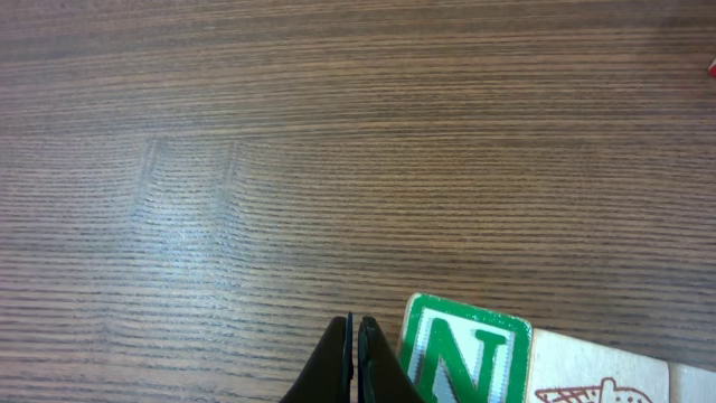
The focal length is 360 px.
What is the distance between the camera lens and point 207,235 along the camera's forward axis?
5.45 inches

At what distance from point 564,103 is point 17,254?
225mm

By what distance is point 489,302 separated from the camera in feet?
0.388

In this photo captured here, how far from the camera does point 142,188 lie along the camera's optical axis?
0.149 meters

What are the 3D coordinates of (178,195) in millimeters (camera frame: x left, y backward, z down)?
(71, -146, -2)

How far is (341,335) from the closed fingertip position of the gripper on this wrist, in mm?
17

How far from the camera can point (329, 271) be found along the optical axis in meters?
0.129

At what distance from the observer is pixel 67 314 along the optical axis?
134mm

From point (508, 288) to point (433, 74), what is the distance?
0.089 metres

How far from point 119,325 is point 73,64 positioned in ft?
0.431

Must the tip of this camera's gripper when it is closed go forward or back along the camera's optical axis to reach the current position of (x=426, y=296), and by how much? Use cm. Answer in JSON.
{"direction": "forward", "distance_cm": 2.6}

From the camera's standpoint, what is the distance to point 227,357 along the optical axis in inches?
4.84

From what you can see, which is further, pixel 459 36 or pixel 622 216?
pixel 459 36

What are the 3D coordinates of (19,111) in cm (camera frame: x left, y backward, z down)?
(15.8, -17.0, -4.2)

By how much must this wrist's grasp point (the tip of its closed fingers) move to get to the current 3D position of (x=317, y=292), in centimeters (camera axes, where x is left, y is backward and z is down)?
(1.3, -3.2, -0.3)

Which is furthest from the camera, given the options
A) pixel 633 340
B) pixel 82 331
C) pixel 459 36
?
pixel 459 36

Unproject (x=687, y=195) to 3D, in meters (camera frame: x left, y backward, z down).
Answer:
(-0.114, -0.123, -0.002)

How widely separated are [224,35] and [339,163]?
90 mm

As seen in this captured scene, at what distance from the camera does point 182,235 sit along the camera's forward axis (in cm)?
14.0

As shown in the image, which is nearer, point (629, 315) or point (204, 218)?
point (629, 315)

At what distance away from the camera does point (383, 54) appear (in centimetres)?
15.7

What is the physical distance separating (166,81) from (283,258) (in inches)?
4.05

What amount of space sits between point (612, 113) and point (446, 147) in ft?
0.209

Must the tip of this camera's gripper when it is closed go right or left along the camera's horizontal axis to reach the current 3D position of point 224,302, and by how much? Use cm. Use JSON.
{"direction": "left", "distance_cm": 4.6}

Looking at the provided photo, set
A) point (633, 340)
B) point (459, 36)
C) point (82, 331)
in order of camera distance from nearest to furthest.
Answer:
point (633, 340), point (82, 331), point (459, 36)

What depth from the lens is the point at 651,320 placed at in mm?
112

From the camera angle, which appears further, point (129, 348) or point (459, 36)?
point (459, 36)
